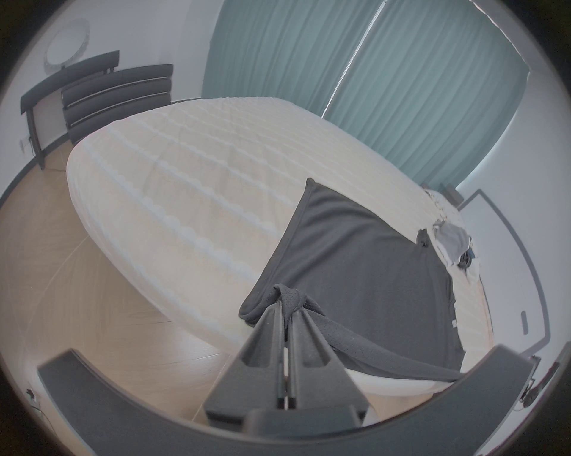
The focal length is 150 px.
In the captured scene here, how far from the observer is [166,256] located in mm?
155

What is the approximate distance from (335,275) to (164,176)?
12.55 inches

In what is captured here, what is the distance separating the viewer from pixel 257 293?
0.171 m

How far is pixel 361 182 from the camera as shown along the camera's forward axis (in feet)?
1.619

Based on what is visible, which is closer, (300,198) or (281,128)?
(300,198)

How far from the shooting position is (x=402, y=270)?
0.287 metres

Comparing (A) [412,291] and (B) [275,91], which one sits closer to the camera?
(A) [412,291]

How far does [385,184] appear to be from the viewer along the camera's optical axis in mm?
616

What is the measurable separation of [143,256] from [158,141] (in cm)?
27.7

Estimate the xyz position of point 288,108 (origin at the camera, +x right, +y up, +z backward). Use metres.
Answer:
(0.027, 0.808, -0.885)

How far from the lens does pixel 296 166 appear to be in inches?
15.04

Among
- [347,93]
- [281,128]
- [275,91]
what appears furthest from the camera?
[275,91]

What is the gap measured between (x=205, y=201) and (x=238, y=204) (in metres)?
0.053

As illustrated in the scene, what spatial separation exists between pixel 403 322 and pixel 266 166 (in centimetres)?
41.7

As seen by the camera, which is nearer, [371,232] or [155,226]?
[155,226]

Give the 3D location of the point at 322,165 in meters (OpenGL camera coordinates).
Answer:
(0.115, 0.191, -0.446)

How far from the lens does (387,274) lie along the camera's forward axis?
0.859ft

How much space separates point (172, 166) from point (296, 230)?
0.825ft

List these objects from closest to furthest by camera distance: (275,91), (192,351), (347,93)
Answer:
(192,351) < (347,93) < (275,91)

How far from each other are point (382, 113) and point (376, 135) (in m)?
0.234

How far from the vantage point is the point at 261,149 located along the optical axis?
0.373 metres

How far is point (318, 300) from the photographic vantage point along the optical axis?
7.33 inches

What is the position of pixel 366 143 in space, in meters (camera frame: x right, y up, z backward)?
(0.851, 0.887, -1.372)
